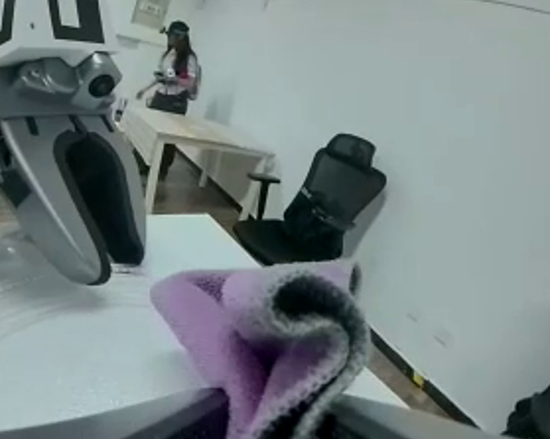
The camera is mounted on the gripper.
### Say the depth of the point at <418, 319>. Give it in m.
1.6

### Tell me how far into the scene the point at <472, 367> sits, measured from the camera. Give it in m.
1.3

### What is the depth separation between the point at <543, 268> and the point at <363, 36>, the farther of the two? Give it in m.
0.8

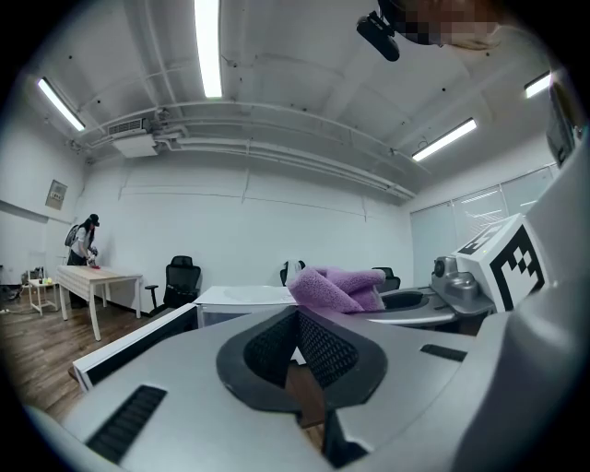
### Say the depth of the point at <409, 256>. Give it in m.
2.8

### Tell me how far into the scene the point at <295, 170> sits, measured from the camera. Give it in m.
2.6

